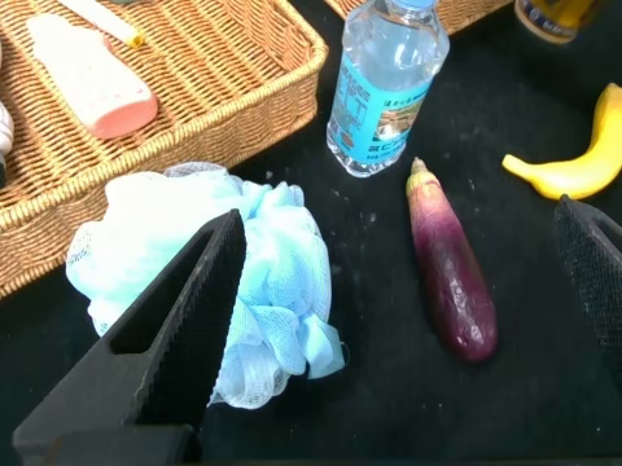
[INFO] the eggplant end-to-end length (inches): 6
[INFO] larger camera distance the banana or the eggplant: banana
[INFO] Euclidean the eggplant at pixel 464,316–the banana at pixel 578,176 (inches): 7
